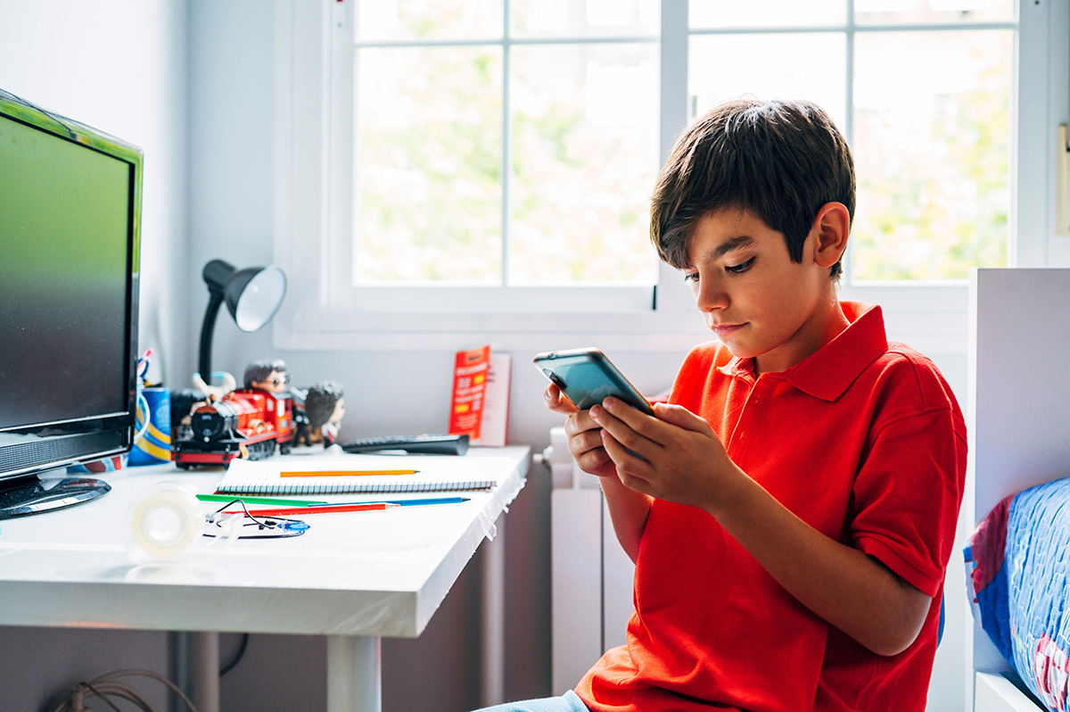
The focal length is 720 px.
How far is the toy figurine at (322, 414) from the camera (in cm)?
126.4
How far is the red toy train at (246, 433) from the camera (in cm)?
109.2
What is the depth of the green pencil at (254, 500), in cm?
81.9
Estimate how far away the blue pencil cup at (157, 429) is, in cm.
113.5
